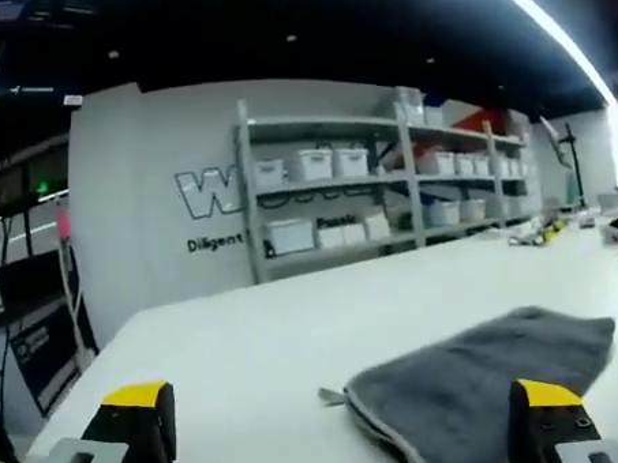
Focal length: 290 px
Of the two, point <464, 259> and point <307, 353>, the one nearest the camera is point <307, 353>.
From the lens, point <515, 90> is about 335.3 cm away.
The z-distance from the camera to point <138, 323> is 75.7 cm.
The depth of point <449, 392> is 21.7 cm.
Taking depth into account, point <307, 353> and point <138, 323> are 62.9 cm apart.
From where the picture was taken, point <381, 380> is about 26.6 cm away.
